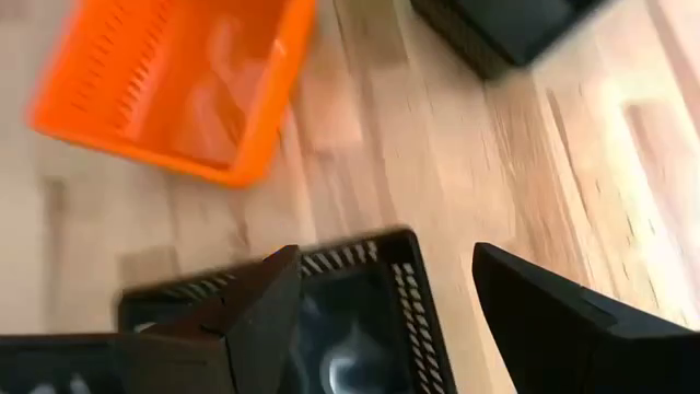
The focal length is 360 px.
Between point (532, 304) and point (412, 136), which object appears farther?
point (412, 136)

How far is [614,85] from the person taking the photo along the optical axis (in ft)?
0.805

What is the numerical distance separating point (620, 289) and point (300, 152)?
0.735 feet

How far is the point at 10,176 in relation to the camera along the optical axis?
0.802 ft

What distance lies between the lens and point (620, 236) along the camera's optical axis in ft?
0.747

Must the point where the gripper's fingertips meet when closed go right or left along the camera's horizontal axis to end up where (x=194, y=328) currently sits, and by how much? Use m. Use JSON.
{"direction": "left", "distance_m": 0.037}

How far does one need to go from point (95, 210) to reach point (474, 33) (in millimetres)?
279

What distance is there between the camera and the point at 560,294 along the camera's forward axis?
0.234 ft

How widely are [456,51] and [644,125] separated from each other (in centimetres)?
13.7

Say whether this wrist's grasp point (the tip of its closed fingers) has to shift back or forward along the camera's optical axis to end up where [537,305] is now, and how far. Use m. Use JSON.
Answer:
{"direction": "back", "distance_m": 0.035}

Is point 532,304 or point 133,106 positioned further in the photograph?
point 133,106

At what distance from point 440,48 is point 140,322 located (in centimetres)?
27.2

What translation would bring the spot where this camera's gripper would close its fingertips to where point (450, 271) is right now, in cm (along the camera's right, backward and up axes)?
(4.8, -11.8, -2.9)

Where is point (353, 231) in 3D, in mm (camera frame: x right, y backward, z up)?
(-2, -233, -22)

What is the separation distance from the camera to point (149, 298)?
0.226 m

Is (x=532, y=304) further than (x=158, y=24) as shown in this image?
No

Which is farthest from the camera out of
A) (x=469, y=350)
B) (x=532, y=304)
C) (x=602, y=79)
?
(x=602, y=79)

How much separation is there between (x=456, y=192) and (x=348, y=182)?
0.072 m

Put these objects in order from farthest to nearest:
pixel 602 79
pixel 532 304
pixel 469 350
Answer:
pixel 602 79, pixel 469 350, pixel 532 304

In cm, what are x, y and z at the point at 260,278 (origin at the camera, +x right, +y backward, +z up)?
(-2.2, -7.9, -1.8)

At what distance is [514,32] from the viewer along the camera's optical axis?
25.1 centimetres

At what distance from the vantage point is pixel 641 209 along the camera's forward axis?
0.231 m

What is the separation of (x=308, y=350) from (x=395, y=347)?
53 mm

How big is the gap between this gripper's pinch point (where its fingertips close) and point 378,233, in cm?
11.8

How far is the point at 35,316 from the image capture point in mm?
228

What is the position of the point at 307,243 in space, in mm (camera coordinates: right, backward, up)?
(-32, -232, -30)

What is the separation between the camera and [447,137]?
24.2 cm
